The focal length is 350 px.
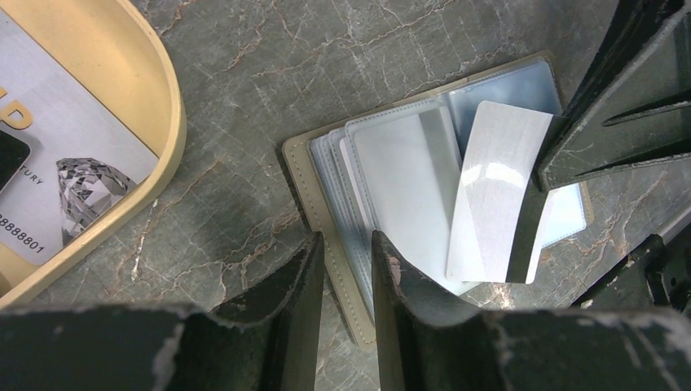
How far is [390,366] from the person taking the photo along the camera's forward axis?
0.081 m

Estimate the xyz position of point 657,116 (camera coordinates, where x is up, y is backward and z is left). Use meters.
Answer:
(0.034, -0.147, -0.129)

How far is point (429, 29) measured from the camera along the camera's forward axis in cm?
17.5

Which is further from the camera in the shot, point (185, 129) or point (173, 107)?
point (185, 129)

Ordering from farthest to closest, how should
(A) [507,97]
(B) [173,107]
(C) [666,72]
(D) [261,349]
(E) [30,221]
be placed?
(A) [507,97] > (C) [666,72] > (E) [30,221] > (B) [173,107] > (D) [261,349]

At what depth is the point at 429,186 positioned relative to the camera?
0.160m

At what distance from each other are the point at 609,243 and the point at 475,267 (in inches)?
4.87

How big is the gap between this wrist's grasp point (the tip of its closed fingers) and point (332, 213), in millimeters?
14

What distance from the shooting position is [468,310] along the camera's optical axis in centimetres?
7.2

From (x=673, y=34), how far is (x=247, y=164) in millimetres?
173

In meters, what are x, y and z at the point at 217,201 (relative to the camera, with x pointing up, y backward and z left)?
(-0.002, -0.145, 0.055)

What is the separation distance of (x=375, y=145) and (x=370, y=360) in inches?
4.11

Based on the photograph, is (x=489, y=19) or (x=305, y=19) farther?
(x=489, y=19)

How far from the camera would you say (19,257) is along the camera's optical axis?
11.8 centimetres

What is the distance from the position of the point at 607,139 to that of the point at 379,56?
0.108 metres

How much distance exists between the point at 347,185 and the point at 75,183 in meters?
0.098

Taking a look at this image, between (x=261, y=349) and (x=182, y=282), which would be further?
(x=182, y=282)

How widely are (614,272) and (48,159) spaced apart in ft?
1.010

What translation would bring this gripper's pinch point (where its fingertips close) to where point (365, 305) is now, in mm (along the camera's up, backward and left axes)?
(-32, -15, -9)

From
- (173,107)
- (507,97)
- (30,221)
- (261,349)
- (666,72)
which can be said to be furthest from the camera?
(507,97)

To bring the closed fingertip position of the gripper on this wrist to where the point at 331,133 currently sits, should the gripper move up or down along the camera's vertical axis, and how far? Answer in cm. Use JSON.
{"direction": "up", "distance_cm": 4.4}

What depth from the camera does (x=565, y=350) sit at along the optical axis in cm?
3.1

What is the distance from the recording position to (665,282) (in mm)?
236

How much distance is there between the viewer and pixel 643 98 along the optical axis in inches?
5.68

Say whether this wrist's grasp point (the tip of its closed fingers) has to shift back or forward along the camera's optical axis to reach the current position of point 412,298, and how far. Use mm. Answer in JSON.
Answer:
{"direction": "back", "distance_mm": 69}

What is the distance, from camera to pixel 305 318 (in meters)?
0.086

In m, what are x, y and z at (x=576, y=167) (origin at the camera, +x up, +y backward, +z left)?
(0.013, -0.161, -0.103)
